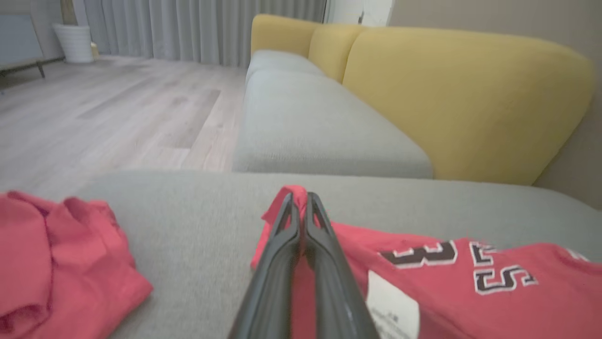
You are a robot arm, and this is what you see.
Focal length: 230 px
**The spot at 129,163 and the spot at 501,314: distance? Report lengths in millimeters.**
They're about 1253 millimeters apart.

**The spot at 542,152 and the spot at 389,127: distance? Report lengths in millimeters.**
They're about 424 millimeters apart.

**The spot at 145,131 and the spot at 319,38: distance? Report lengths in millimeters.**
They're about 1741 millimeters apart.

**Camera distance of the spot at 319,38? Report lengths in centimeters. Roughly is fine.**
About 217 centimeters from the camera.

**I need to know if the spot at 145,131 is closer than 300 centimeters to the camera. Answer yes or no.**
yes

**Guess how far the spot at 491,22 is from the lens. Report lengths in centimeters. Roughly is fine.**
It's about 86 centimeters away.

